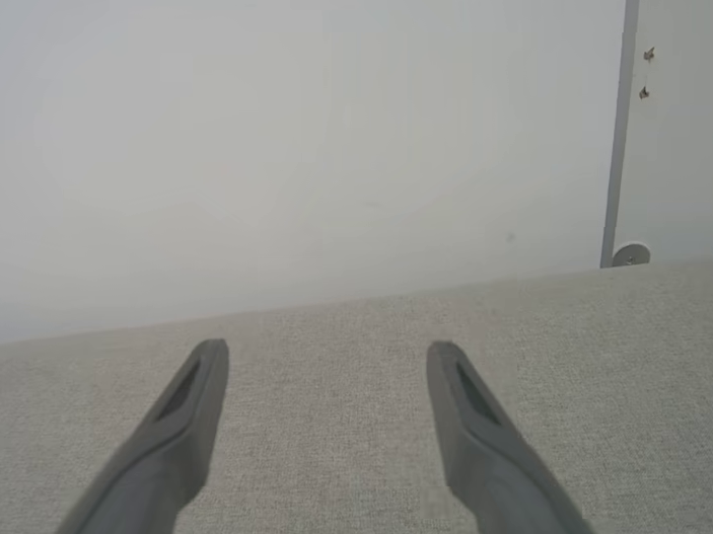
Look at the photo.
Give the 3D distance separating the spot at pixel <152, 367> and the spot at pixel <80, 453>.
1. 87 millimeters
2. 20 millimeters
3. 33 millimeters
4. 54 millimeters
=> 1.
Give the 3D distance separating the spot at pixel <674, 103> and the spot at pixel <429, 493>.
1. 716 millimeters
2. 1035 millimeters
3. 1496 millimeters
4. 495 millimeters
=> 4.
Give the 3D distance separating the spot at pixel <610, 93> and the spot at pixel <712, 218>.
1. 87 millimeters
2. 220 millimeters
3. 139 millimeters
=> 2.
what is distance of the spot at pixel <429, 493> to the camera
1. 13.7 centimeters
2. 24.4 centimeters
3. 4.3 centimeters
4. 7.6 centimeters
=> 2.
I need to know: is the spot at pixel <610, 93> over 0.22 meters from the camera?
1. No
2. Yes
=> 2.
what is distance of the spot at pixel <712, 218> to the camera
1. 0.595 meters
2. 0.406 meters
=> 1.
